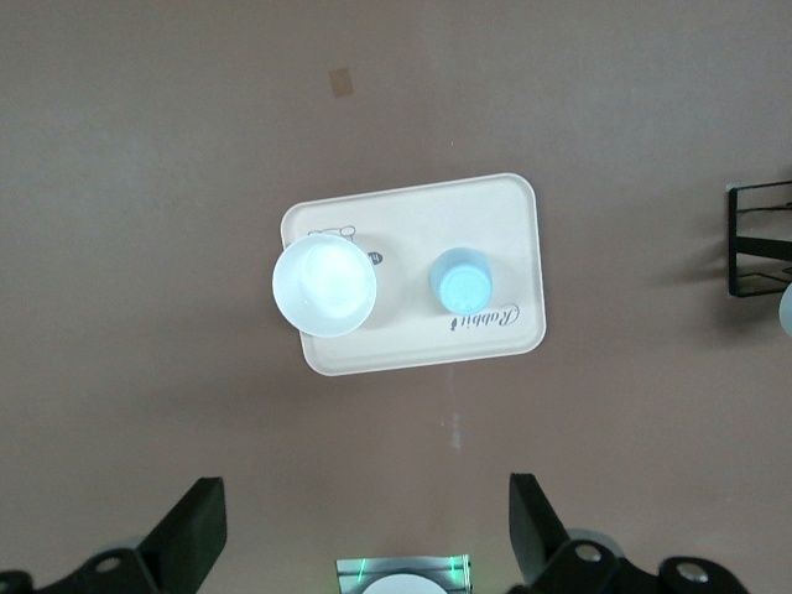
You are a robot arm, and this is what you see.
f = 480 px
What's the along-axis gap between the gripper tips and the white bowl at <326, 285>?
16.7 in

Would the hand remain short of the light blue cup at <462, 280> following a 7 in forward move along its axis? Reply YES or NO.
YES

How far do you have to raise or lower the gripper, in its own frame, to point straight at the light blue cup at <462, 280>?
up 2.2 in

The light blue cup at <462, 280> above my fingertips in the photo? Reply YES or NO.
YES

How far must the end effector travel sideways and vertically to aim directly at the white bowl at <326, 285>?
left 3.1 in, up 1.8 in

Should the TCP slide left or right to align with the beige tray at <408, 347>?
right

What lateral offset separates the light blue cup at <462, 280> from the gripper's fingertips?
right 2.9 in

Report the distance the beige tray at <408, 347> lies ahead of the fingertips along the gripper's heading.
17.5 in

